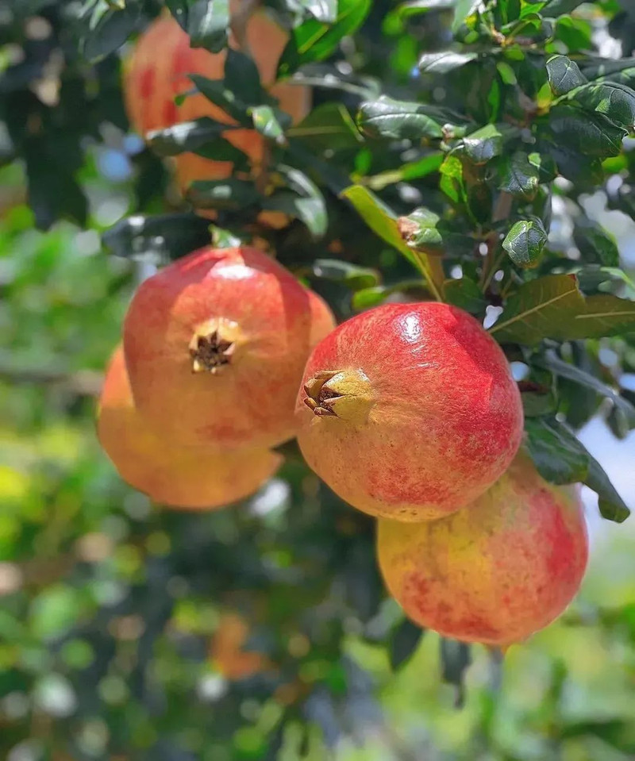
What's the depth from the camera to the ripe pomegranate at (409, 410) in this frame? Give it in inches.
18.6 in

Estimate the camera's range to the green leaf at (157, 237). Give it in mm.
611 mm

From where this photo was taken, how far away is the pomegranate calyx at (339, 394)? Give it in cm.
47.2 cm

